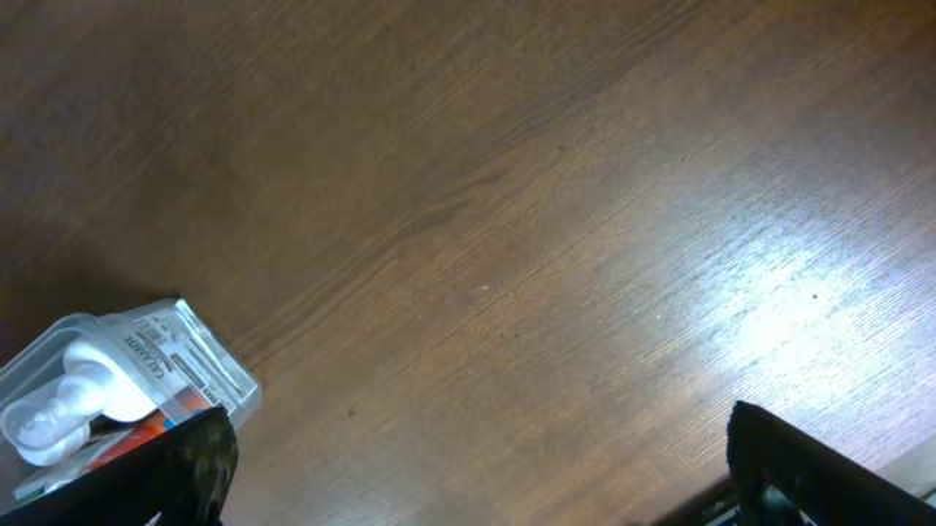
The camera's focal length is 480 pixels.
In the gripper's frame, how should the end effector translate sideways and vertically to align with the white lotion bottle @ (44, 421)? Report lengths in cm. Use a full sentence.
In the gripper's own frame, pointing the fingers straight at the white lotion bottle @ (44, 421) calls for a shift of 23.5 cm left and 11.9 cm down.
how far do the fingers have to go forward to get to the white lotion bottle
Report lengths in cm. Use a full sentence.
For the fingertips to be even with the white lotion bottle, the arm must advance 12.8 cm.
